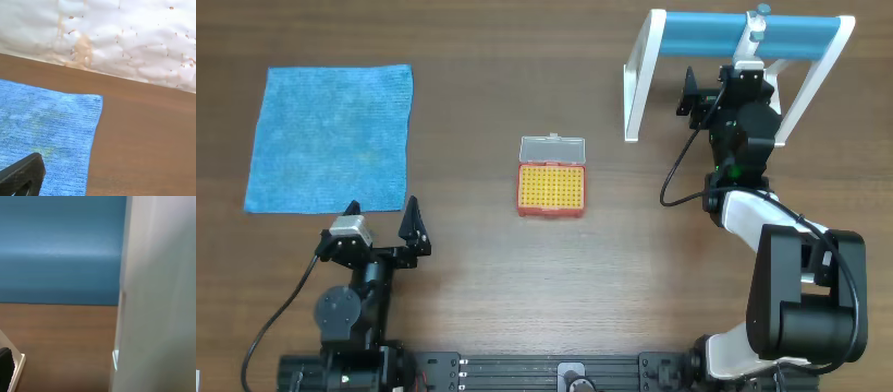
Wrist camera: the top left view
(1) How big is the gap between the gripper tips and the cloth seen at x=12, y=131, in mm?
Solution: I estimate 291 mm.
